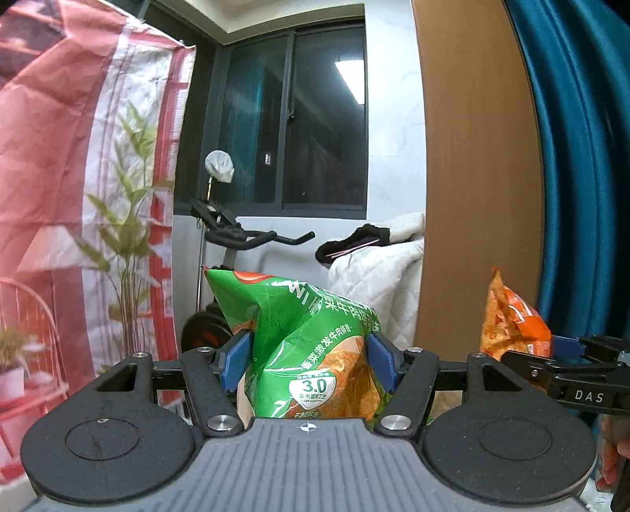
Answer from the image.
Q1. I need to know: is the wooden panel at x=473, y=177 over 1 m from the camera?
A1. no

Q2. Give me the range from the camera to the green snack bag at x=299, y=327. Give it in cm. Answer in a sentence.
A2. Measured from the camera, the green snack bag at x=299, y=327 is 12.9 cm away.

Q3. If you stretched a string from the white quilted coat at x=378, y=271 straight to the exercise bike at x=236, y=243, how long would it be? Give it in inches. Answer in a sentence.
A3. The actual distance between the white quilted coat at x=378, y=271 and the exercise bike at x=236, y=243 is close to 19.9 in.

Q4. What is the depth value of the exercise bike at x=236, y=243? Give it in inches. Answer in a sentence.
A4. Looking through the camera, the exercise bike at x=236, y=243 is about 40.6 in away.

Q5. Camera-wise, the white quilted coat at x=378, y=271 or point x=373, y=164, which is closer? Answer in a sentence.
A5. Of the white quilted coat at x=378, y=271 and point x=373, y=164, the lower depth value goes to the white quilted coat at x=378, y=271.

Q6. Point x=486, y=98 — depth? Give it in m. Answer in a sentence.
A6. The estimated depth of point x=486, y=98 from the camera is 0.604 m.

